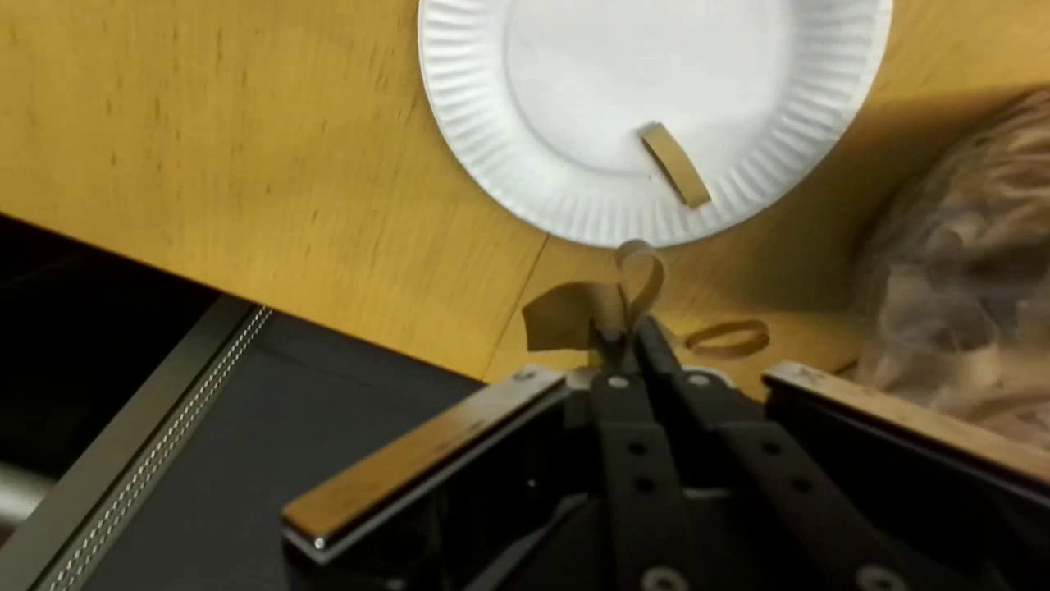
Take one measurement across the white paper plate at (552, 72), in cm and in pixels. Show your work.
Physical span ≈ 22.0 cm
Edge pixels: (438, 123), (848, 123)
Apparent span = 848 − 438 = 410 px
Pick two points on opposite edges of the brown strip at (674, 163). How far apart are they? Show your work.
Physical span ≈ 5.5 cm
Edge pixels: (649, 126), (702, 204)
Apparent span = √((702 − 649)² + (204 − 126)²) = 94 px
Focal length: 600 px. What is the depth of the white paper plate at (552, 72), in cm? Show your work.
Distance from the camera = focal length × physical span / apparent span = 600 × 22.0 / 410 = 32.2 cm
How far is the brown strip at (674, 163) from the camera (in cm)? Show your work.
Distance from the camera = focal length × physical span / apparent span = 600 × 5.5 / 94 = 35.1 cm
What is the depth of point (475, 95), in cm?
33.9
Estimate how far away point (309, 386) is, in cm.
50.1
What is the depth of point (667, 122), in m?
0.334
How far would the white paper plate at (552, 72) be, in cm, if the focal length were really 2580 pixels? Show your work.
Distance from the camera = focal length × physical span / apparent span = 2580 × 22.0 / 410 = 138.4 cm
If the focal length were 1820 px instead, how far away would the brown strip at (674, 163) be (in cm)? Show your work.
Distance from the camera = focal length × physical span / apparent span = 1820 × 5.5 / 94 = 106.5 cm
